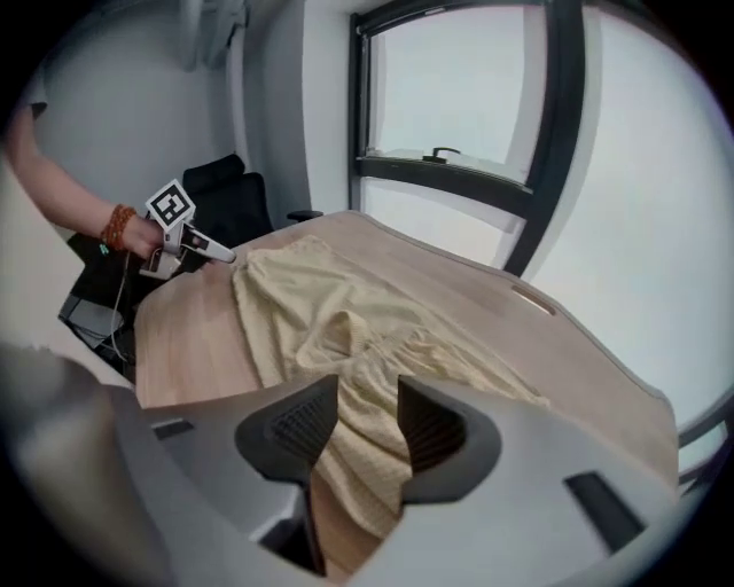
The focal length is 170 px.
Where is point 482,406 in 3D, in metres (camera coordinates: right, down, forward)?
(0.050, 0.050, 0.057)

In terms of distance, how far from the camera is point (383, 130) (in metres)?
0.70

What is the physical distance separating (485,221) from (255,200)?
115.0 cm

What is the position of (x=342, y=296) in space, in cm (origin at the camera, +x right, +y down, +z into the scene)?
(-4.0, 1.1, 28.8)

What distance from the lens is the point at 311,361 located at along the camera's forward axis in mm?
200

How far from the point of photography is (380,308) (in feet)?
0.88

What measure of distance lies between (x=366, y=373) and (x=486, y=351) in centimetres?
17.4

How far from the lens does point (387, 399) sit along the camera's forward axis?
166 millimetres

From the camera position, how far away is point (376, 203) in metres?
0.96

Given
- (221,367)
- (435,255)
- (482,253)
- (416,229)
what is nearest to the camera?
(221,367)

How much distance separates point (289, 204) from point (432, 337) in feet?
3.96

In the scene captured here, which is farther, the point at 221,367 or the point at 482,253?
the point at 482,253

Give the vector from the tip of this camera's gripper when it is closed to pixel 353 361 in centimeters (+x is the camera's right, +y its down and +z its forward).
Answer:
(-0.8, 3.5, 9.4)

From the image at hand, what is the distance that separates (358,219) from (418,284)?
1.242 ft

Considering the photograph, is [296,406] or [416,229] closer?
[296,406]

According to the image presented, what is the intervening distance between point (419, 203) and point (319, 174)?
0.53 meters

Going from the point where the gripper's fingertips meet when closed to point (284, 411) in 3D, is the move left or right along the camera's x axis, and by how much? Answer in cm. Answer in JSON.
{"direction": "left", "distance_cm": 2.7}

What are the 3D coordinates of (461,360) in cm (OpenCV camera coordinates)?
(12.5, 9.3, 20.0)

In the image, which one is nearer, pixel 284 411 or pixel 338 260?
pixel 284 411

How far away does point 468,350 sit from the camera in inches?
8.36

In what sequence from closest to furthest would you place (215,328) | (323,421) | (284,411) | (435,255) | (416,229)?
(284,411) → (323,421) → (215,328) → (435,255) → (416,229)

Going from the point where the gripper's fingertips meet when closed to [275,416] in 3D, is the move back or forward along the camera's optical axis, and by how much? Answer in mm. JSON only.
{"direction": "back", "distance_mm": 51}

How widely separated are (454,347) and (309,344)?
0.20 meters

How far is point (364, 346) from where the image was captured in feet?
0.71

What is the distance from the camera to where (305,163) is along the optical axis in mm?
710

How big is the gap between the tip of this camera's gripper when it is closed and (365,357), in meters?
0.10

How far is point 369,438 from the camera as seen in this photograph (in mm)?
139
